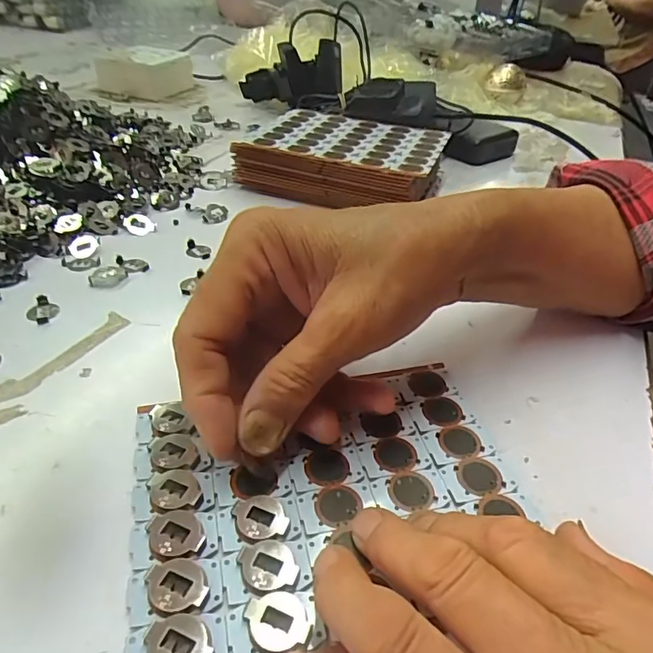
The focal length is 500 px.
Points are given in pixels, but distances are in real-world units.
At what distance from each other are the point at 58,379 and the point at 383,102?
1.199 ft

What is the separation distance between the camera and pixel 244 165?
407 mm

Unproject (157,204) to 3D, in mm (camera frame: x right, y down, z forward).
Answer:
(-131, -95, 390)

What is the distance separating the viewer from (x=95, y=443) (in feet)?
0.700

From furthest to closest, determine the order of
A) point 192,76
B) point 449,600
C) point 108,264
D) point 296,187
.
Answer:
1. point 192,76
2. point 296,187
3. point 108,264
4. point 449,600

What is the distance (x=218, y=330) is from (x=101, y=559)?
90mm

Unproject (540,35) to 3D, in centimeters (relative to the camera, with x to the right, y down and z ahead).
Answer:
(35.3, -48.1, 82.9)

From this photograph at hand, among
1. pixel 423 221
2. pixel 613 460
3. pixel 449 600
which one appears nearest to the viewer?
pixel 449 600

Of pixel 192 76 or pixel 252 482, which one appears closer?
pixel 252 482

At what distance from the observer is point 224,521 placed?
0.186 m

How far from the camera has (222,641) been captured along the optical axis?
0.154 m

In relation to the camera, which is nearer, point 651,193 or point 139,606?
point 139,606

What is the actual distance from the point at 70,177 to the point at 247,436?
277mm

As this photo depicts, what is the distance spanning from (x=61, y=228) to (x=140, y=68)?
36.0 centimetres

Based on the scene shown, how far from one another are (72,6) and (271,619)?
1.083m

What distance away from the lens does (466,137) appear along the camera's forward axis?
0.497 meters

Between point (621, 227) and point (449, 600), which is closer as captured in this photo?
point (449, 600)

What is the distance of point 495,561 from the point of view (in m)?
0.137

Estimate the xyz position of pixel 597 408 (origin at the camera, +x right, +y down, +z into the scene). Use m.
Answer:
(0.134, 0.041, 0.247)

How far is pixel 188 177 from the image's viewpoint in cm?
43.1

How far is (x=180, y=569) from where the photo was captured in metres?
0.167

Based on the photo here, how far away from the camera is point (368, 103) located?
46.3 centimetres

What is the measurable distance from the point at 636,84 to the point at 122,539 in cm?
259.6
